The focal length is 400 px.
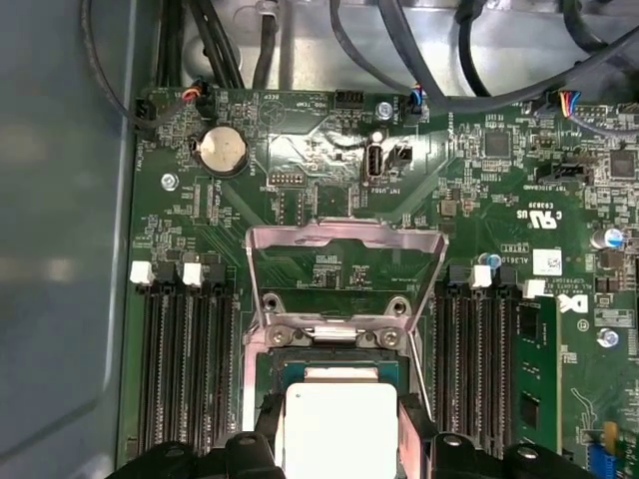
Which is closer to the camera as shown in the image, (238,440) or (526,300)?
(238,440)

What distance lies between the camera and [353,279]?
6.81 inches

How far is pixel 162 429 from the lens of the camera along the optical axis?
6.48 inches

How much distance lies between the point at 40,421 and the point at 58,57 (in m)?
0.115

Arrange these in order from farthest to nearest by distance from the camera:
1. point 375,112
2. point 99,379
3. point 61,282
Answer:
point 375,112 → point 99,379 → point 61,282

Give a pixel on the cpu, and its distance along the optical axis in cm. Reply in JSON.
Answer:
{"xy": [339, 430], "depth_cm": 14.8}

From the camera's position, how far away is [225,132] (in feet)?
0.562

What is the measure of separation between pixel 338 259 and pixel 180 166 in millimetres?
81

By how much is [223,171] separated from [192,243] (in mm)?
34

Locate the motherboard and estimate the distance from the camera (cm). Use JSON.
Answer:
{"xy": [301, 131], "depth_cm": 17.7}

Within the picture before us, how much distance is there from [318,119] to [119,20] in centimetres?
9.1

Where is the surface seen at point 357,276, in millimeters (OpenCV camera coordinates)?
(18, 14, 173)

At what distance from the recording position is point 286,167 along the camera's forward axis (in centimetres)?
17.6

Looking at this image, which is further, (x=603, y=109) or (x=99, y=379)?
(x=603, y=109)

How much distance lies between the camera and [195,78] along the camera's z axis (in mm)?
195

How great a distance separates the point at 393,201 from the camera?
17.6cm

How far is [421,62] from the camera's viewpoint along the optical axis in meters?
0.140

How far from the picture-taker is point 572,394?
0.171 metres

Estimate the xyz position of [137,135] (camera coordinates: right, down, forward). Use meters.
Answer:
(-0.080, -0.048, 0.175)
